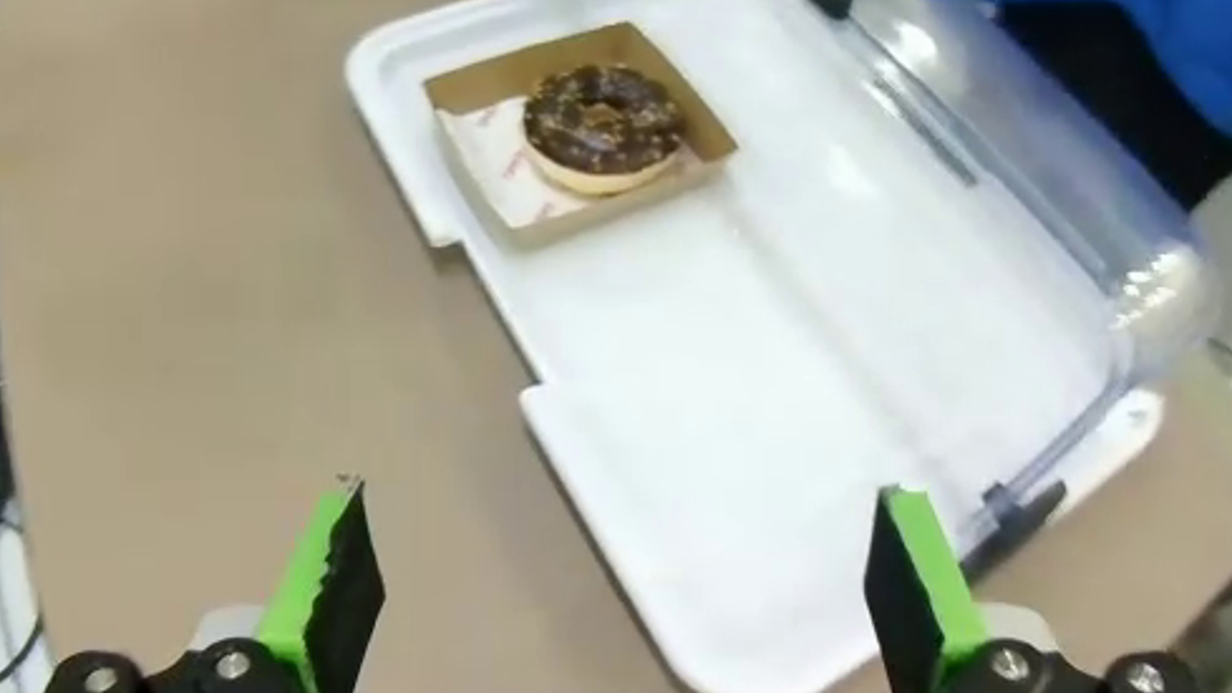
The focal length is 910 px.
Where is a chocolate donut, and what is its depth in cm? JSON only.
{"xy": [598, 119], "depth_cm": 50.8}
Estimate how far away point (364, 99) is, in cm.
52.3
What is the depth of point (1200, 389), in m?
0.454
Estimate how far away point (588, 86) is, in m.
0.528
